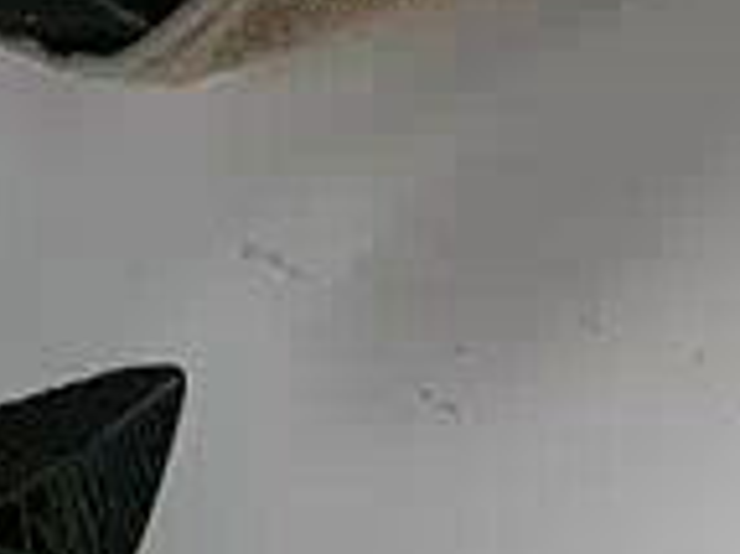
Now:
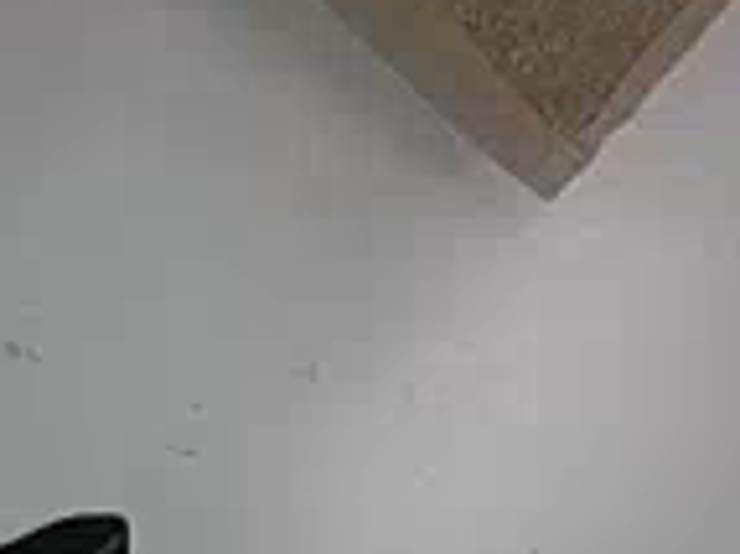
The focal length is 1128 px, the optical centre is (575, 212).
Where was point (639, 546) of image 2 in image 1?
out of view
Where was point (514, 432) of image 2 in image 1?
out of view
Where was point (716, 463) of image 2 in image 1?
out of view
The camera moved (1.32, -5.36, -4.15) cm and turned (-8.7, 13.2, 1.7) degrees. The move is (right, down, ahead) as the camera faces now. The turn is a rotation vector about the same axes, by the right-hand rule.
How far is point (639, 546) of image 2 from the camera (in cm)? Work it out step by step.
In image 1: out of view, so can't triangulate
Depth ≈ 35.4 cm
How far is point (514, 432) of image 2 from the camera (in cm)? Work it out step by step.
In image 1: out of view, so can't triangulate
Depth ≈ 31.6 cm
